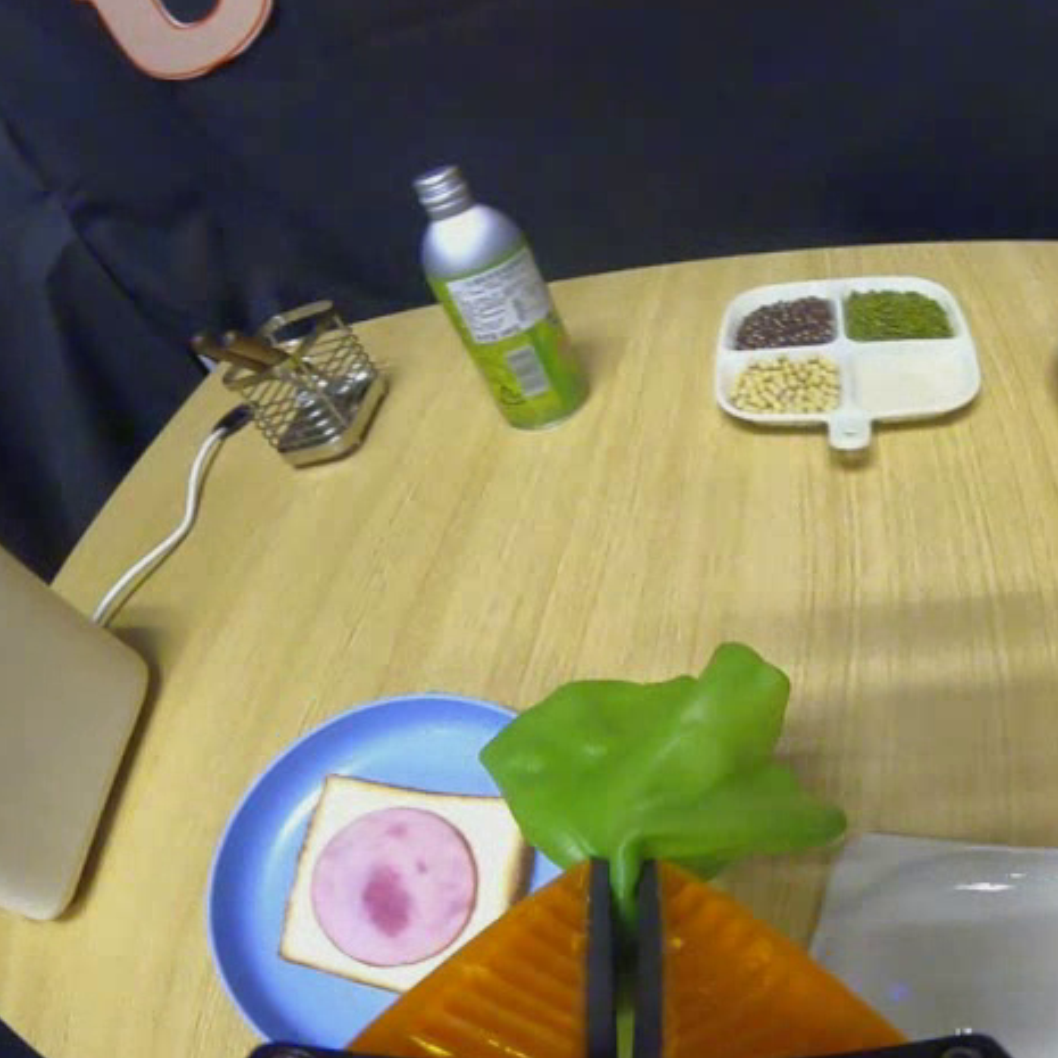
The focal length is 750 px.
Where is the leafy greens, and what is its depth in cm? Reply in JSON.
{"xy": [660, 767], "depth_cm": 15.5}
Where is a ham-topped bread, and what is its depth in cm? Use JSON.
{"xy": [394, 883], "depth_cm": 26.0}
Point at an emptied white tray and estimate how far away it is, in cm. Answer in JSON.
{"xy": [1040, 961], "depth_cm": 18.9}
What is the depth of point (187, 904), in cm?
30.6
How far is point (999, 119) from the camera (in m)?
0.43
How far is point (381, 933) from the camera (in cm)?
24.8
